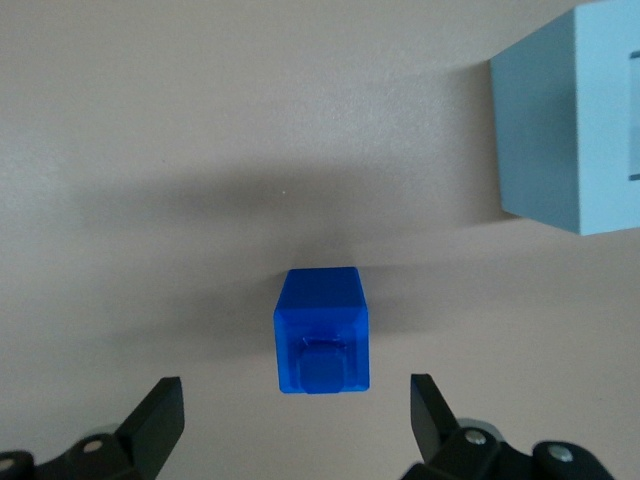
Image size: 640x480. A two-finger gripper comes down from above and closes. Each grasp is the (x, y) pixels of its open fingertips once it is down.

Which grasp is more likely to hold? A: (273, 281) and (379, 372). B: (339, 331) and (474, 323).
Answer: A

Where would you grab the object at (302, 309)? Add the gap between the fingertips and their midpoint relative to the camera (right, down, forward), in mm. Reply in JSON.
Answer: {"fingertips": [[258, 336], [385, 333]], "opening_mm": 68, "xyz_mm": [-1, 51, 207]}

